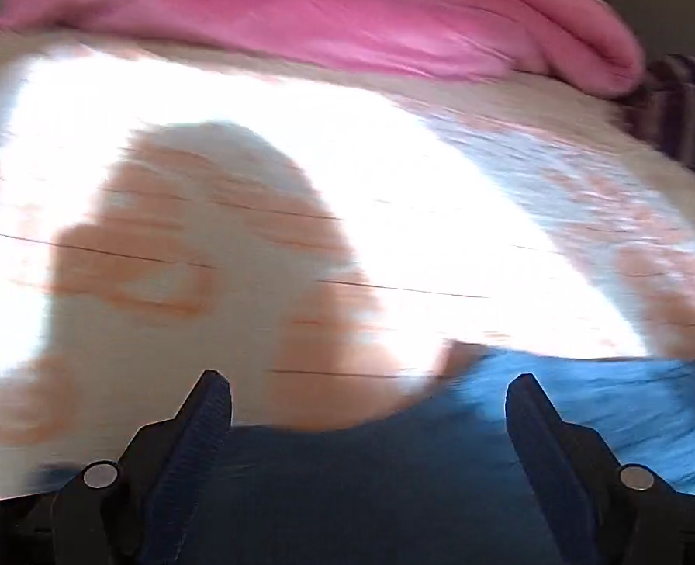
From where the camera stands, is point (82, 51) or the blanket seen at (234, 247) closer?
The blanket seen at (234, 247).

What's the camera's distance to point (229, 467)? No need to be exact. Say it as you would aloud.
Two hundred three millimetres.

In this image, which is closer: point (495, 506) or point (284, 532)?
Point (284, 532).

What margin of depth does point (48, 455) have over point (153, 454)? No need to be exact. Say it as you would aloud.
One hundred thirteen millimetres.

